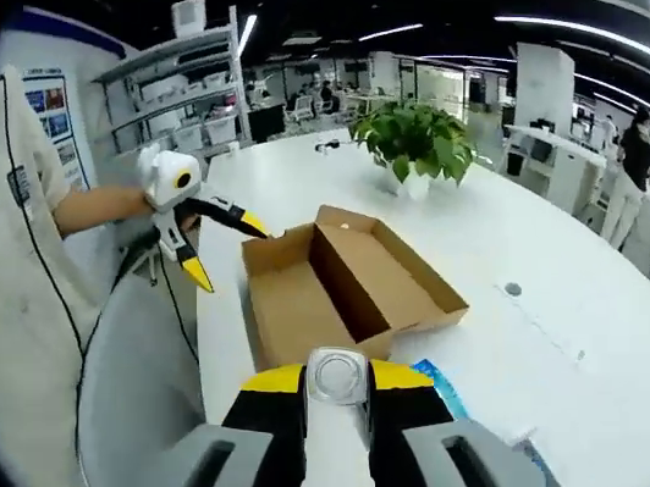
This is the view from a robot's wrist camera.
Give an estimate of the distance between the spot at pixel [547, 198] and the spot at pixel [274, 204]. (Unit: centimetres) Roughly is fine. Somewhere around 305 cm.
Which of these is closer to the viewer: the spot at pixel [274, 204] or the spot at pixel [251, 242]? the spot at pixel [251, 242]
Range to the spot at pixel [154, 145] in centimetres? Roughly is fine. About 27 cm.
For my depth test, please say which of the spot at pixel [547, 198] and the spot at pixel [219, 267] is the farther object. It's the spot at pixel [547, 198].
From the camera, how far is the spot at pixel [435, 159] in centimetres? Roughly is fine. Around 63 cm.
